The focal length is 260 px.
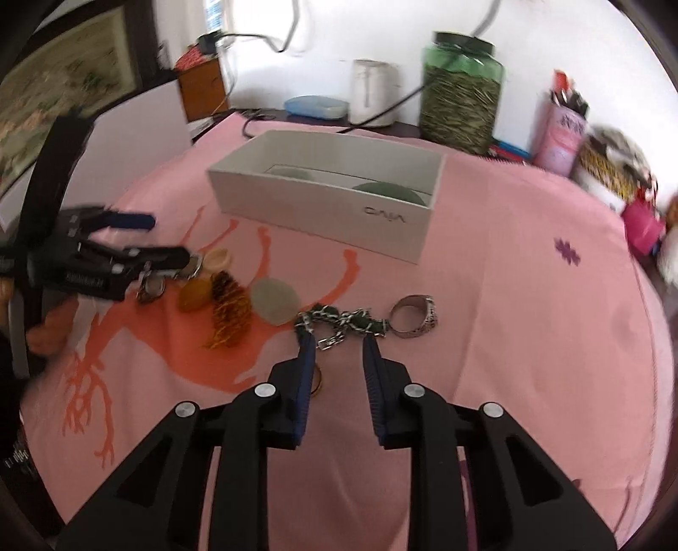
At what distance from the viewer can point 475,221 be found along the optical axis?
200 millimetres

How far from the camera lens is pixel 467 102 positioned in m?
0.244

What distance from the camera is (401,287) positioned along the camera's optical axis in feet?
0.524

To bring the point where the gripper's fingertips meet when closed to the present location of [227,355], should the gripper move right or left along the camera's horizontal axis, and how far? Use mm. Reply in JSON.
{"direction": "left", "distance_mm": 63}

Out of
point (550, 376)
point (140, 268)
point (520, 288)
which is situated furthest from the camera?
point (520, 288)

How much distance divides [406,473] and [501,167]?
34.8 cm

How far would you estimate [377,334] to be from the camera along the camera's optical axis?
135mm

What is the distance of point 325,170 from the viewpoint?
252mm

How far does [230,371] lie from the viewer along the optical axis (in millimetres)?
127

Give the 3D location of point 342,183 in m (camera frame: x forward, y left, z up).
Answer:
(0.238, -0.005, 0.090)

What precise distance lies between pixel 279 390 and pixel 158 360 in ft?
0.355

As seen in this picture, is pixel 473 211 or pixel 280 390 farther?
pixel 473 211

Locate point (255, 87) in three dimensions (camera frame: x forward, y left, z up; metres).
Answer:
(0.488, 0.198, 0.465)

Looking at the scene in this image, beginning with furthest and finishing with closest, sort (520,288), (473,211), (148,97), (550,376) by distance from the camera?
1. (148,97)
2. (473,211)
3. (520,288)
4. (550,376)

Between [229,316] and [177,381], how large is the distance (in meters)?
0.051

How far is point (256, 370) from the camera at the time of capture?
0.419ft

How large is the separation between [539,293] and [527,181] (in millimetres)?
197

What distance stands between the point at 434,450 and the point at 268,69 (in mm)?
664

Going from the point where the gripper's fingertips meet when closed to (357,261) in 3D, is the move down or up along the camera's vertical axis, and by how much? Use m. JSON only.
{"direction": "up", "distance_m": 0.048}

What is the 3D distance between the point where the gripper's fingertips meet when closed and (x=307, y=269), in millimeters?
64

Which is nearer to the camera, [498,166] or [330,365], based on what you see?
[330,365]

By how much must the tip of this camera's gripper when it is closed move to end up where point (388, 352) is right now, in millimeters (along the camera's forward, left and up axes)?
(3, -26, -3)

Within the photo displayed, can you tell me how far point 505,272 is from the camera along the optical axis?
162 millimetres

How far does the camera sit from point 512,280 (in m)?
0.157

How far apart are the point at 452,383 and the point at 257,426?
0.101 m

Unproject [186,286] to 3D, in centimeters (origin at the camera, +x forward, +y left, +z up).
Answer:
(15.7, 10.3, -0.6)

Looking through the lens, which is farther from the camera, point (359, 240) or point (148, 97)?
point (148, 97)
